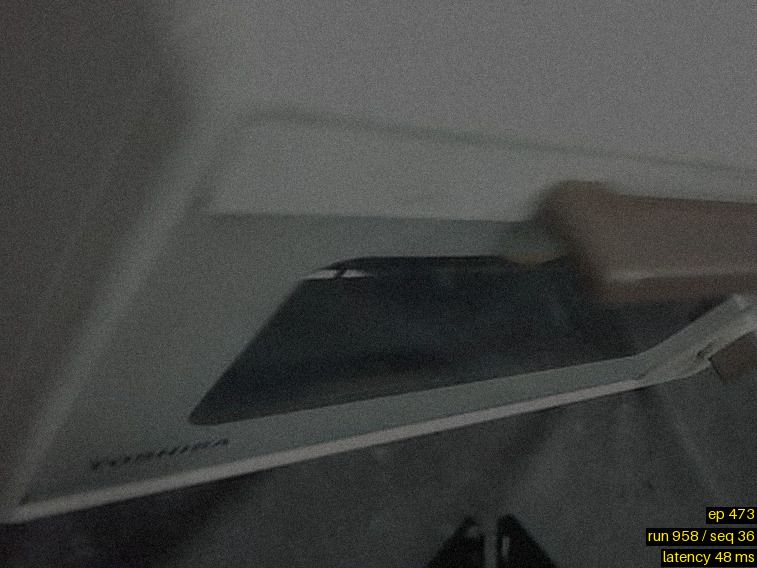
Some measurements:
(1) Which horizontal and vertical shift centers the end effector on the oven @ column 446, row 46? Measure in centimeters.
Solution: 0.8cm left and 7.2cm up.
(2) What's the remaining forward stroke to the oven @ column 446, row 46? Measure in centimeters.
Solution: Approx. 3.7cm.
